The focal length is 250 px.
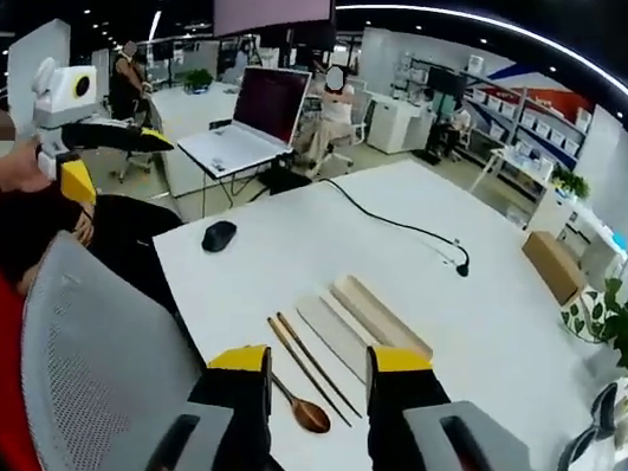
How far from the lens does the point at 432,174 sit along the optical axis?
3.558 ft

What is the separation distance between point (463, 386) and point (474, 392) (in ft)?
0.105

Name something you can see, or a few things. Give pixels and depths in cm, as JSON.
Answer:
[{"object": "white table", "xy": [277, 269], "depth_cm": 51.3}]

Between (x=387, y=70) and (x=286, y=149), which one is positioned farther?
(x=387, y=70)

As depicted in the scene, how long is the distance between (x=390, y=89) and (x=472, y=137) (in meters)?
2.348

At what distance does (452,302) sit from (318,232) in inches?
14.45

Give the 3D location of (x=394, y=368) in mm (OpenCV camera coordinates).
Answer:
(30, 50, 81)

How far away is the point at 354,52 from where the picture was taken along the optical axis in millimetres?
4797

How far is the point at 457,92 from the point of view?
10.239 ft

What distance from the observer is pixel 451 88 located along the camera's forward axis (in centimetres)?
312.1

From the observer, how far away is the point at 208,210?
6.408ft

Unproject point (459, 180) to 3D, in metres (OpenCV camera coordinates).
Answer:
(2.212, -0.839, 3.287)

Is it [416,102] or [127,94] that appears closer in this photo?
[127,94]

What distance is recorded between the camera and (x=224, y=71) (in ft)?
11.323

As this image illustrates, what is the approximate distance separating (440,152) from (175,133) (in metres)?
4.173

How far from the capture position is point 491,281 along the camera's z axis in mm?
560

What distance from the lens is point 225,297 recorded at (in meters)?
0.439

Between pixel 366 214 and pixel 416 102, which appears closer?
pixel 366 214
